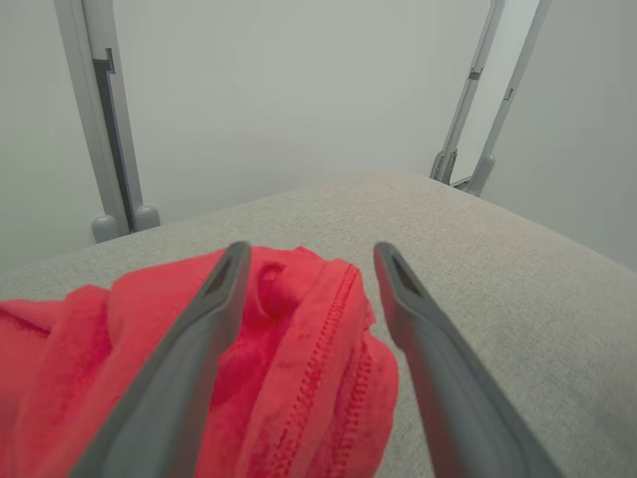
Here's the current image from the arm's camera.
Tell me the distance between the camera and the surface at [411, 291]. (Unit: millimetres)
84
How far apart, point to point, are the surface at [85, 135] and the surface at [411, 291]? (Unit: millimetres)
562
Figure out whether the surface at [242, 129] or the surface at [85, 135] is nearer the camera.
surface at [85, 135]
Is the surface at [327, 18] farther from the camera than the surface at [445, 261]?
yes
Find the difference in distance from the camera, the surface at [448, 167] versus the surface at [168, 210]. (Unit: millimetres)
581
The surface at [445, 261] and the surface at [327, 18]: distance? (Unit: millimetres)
547
